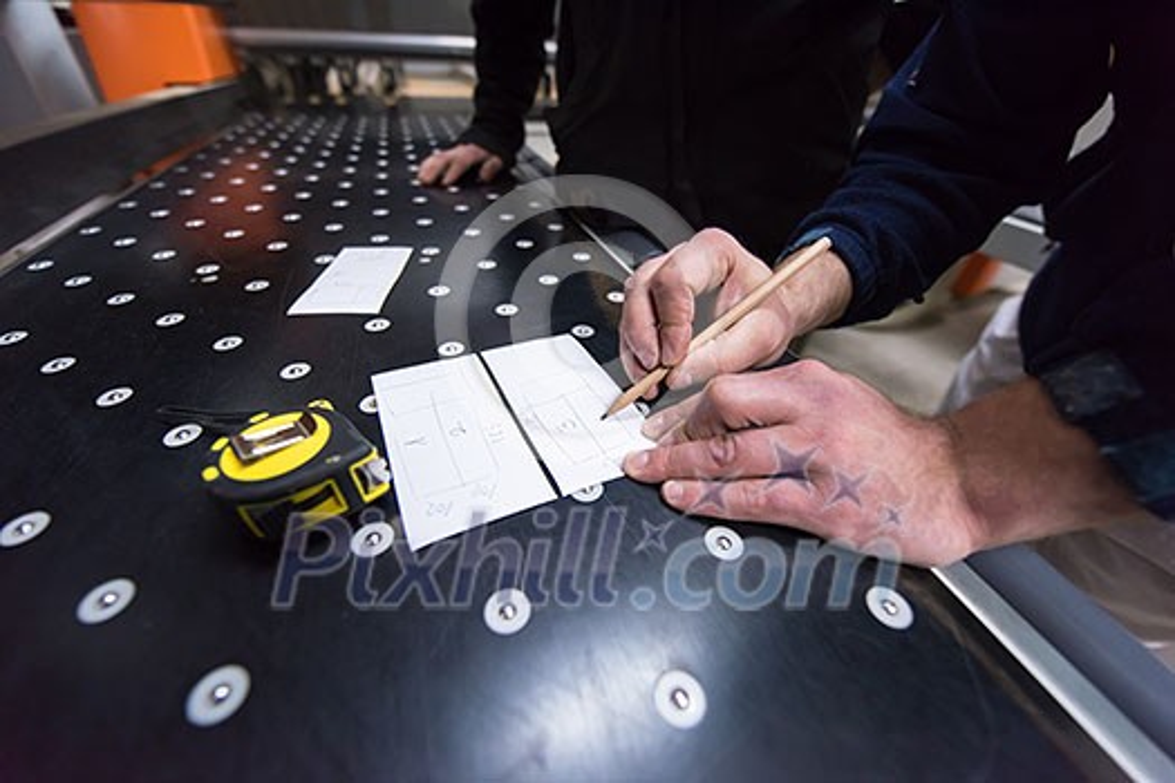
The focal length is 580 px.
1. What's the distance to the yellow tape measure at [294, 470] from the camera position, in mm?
I'd say 244 millimeters.
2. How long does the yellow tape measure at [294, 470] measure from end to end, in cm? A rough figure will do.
It measures roughly 8 centimeters.
